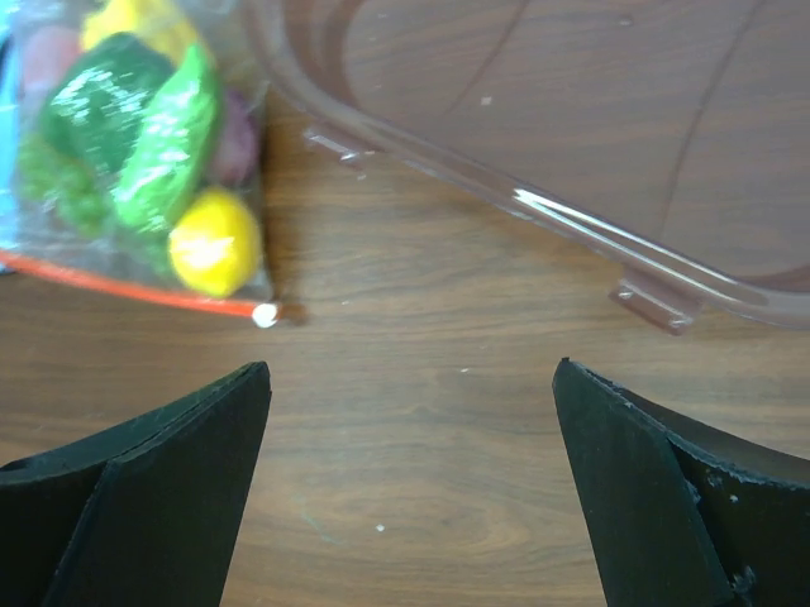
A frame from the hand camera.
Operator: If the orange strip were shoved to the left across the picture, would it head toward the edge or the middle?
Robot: the edge
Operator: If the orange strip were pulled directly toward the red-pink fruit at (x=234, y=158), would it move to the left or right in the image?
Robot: right
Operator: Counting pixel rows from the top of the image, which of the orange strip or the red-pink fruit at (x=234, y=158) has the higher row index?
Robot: the orange strip
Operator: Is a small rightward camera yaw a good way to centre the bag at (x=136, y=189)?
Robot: no
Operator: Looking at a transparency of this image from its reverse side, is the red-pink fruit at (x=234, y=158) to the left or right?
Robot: right
